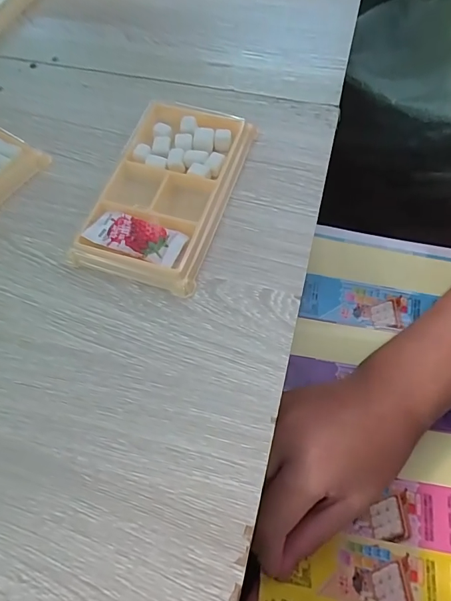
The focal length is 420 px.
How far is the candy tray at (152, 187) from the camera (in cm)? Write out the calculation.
Opposite edges: (196, 107), (127, 278)
Real span ≈ 11.8 cm
Apparent span = √((196 - 127)² + (278 - 107)²) = 184 px
Distance from the camera = focal length · real span / apparent span = 420 · 11.8 / 184 = 26.9 cm
